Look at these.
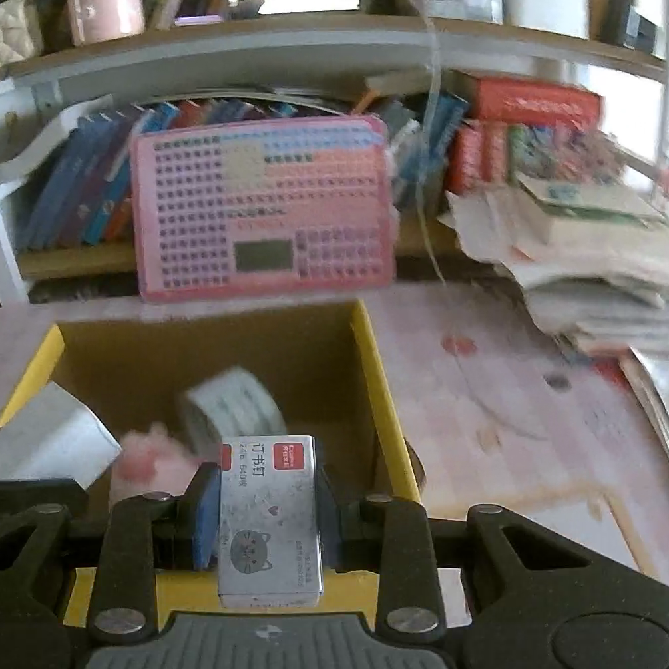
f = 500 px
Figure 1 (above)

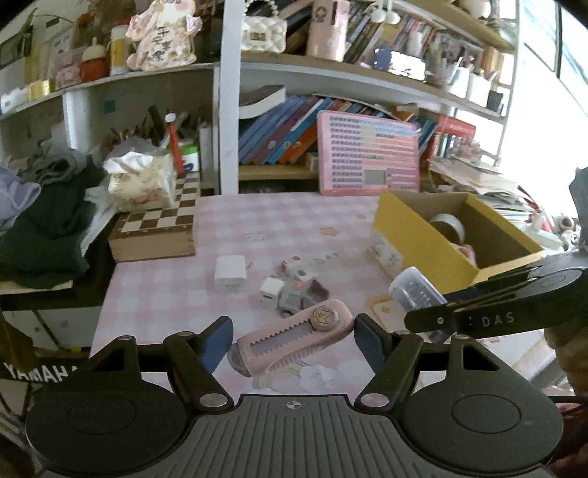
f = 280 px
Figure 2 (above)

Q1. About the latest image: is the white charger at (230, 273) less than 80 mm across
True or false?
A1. true

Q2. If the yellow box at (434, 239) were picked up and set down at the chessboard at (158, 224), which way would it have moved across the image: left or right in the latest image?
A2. left

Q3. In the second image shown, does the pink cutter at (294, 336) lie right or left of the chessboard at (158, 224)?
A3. right

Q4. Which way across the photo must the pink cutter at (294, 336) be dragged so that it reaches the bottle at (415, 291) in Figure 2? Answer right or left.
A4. right

